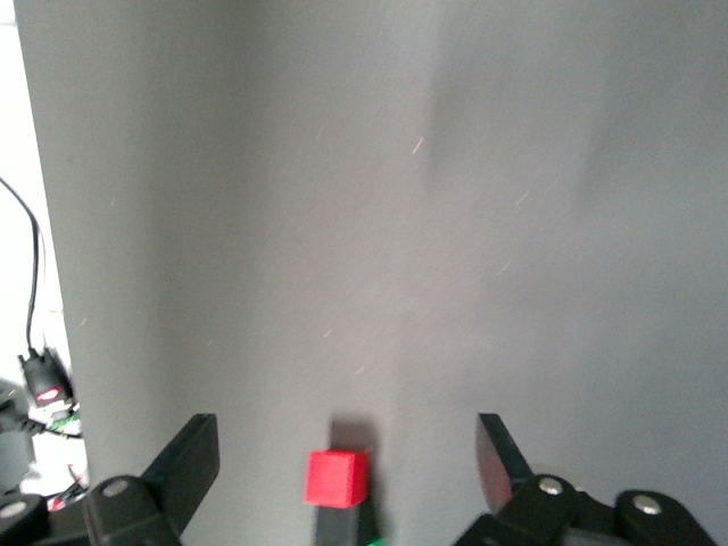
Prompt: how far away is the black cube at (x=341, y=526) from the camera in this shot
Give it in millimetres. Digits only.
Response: 335

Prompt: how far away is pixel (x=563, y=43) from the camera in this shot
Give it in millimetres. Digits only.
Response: 237

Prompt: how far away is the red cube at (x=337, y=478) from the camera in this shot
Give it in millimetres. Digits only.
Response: 328

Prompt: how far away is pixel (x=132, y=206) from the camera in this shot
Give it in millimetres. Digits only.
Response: 347

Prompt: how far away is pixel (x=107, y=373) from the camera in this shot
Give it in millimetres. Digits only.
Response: 408

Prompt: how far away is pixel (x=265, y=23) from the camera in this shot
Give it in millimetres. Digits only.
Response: 278

